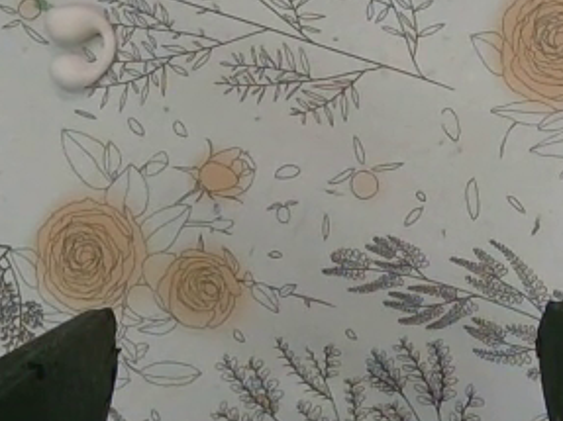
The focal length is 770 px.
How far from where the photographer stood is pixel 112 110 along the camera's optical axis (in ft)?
0.88

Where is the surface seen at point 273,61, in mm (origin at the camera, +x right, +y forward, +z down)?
(-2, 256, -49)

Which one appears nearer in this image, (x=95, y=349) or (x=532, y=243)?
(x=95, y=349)

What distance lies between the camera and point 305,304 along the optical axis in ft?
0.83

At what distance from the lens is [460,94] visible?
0.798 ft

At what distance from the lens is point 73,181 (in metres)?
0.27

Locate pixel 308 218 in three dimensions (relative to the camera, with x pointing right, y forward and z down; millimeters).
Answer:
(9, 253, 3)

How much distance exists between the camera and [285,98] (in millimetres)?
255

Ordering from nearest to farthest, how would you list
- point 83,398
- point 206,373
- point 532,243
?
point 83,398
point 532,243
point 206,373

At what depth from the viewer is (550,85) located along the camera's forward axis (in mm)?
237

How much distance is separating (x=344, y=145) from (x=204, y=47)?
2.27 inches

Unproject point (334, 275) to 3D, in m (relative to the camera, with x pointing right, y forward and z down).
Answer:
(0.018, 0.251, 0.021)

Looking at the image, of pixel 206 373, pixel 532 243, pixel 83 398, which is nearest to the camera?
pixel 83 398

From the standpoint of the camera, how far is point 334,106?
0.25 meters

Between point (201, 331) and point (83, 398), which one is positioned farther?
point (201, 331)

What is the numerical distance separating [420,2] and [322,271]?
0.302 ft

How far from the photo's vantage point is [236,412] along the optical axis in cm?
25.7

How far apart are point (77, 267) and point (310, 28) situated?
0.372 ft

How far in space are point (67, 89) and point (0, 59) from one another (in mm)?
27

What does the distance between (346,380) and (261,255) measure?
0.162 feet

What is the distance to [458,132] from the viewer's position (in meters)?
0.24

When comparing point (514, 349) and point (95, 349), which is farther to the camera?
point (514, 349)
